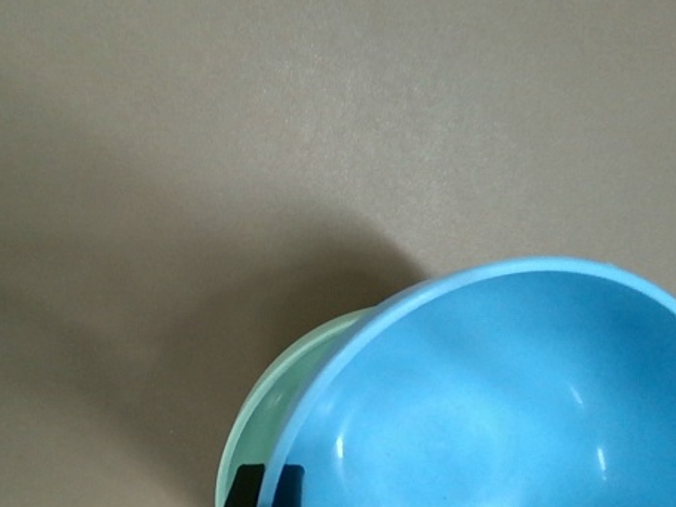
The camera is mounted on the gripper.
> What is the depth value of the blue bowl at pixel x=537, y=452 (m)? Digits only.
0.183
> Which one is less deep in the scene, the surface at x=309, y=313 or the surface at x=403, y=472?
surface at x=403, y=472
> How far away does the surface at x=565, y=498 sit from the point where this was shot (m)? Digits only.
0.180
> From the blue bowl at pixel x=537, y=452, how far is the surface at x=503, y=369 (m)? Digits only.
0.031
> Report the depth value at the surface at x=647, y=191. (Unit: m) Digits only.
0.260
